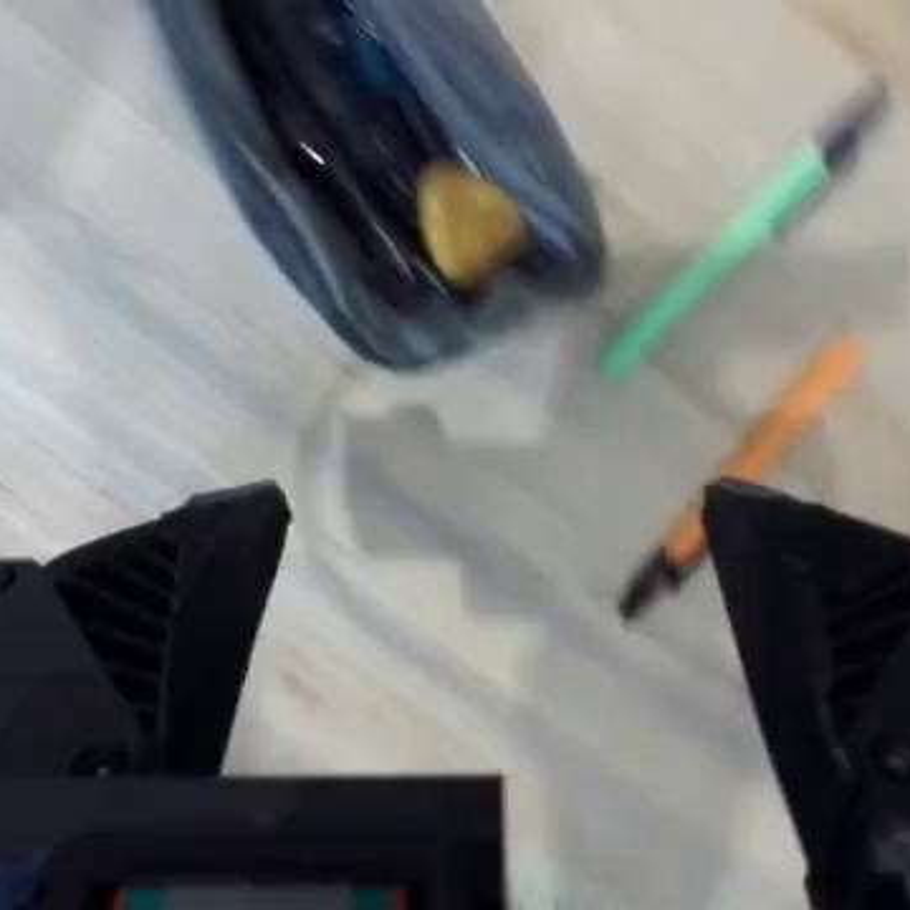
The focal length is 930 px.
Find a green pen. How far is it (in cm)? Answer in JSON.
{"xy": [827, 155], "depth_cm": 34.3}
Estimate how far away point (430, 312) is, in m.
0.326
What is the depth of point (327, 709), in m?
0.399
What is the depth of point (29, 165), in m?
0.358
